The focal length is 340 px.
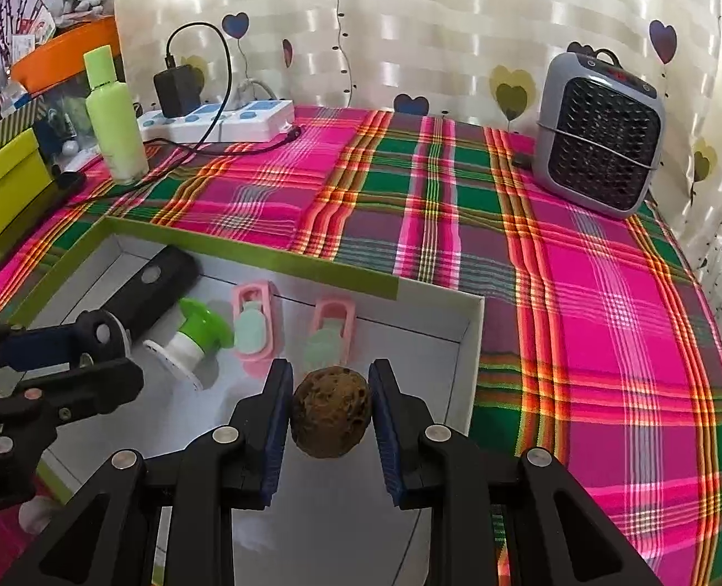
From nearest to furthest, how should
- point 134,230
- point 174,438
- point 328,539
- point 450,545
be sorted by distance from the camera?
point 450,545 < point 328,539 < point 174,438 < point 134,230

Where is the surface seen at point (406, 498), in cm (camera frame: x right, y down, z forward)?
(1.1, 4.7, 6.8)

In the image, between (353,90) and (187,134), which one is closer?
(187,134)

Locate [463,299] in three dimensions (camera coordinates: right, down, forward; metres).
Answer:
(0.043, 0.003, 0.139)

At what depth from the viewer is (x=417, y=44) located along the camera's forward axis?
1.093 ft

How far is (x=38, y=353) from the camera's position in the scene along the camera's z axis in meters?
0.099

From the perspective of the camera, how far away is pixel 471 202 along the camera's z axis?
246 millimetres

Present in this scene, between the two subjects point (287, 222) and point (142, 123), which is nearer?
point (287, 222)

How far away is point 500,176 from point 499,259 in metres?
0.121

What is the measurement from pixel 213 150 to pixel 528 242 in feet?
1.022

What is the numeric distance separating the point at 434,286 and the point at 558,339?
8.7 centimetres

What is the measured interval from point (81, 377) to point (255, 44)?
500 mm

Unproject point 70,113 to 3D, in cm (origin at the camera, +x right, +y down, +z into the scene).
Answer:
(-46.2, -29.4, 33.8)

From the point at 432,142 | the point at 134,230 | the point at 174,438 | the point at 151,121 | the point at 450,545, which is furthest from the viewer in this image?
the point at 151,121

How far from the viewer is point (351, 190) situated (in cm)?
25.4

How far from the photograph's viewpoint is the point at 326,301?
0.491ft

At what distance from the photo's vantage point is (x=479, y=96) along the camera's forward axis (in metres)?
0.379

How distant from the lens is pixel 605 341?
161 millimetres

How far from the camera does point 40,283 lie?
138 millimetres

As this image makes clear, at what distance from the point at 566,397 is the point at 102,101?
16.46 inches

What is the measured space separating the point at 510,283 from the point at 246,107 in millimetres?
338

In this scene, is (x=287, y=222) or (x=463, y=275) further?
(x=287, y=222)

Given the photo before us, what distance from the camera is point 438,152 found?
305 millimetres
